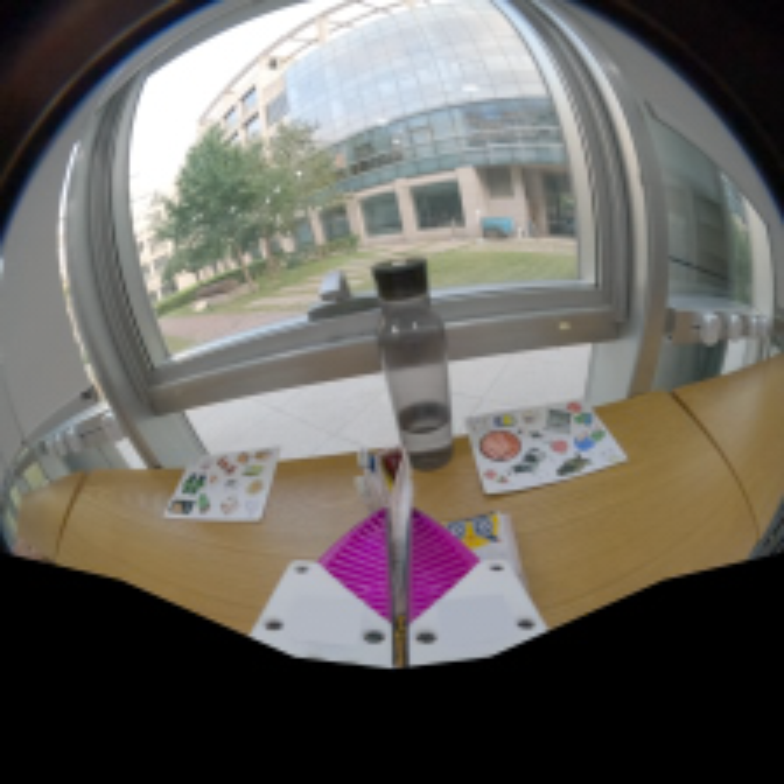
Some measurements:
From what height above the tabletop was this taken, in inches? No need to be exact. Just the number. 12
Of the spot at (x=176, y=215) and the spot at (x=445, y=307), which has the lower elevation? spot at (x=445, y=307)
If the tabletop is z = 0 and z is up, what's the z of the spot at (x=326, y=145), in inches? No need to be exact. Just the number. 17
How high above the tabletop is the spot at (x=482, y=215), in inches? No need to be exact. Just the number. 11
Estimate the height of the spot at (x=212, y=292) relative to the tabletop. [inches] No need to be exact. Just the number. 10
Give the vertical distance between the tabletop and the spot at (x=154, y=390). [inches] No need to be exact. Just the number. 6
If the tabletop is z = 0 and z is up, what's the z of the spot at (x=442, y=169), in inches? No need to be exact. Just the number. 14
